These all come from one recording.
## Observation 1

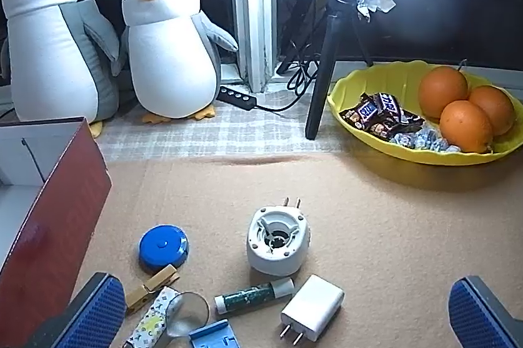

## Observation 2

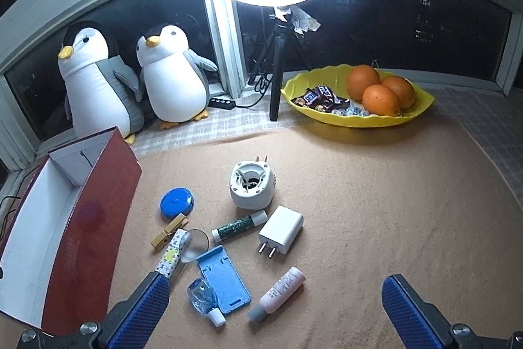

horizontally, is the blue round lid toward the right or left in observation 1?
left
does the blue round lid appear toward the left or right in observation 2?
left
